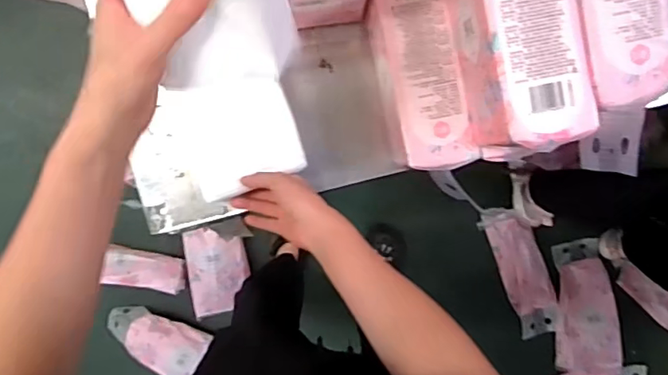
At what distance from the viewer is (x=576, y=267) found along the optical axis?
1397 mm

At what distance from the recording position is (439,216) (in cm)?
140.5

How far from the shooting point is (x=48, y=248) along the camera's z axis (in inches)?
14.46

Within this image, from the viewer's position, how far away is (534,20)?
0.481 m

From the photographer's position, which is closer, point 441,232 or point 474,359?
point 474,359

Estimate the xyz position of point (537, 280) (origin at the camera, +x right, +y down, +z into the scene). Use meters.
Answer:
(0.524, 0.236, 1.372)

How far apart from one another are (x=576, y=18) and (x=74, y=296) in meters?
0.472

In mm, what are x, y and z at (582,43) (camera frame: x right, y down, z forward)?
(232, -135, 488)

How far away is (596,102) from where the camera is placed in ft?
1.608

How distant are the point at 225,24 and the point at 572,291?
128.8 centimetres

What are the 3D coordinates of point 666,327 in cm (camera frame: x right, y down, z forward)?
(87.9, 36.8, 140.3)

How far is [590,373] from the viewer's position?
4.678ft

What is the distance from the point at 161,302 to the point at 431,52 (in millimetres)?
1086

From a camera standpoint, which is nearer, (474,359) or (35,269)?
(35,269)

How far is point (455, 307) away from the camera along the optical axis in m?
1.410

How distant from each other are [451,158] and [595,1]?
223mm

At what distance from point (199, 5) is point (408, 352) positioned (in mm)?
313

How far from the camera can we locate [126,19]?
1.127 ft

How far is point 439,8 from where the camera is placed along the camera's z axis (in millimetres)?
603

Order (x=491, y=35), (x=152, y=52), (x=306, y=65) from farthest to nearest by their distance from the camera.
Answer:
(x=306, y=65) → (x=491, y=35) → (x=152, y=52)

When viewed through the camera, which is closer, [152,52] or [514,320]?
[152,52]

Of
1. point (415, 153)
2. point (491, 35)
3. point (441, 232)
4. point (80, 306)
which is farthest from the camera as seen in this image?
point (441, 232)

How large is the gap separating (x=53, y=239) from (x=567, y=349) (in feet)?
4.476
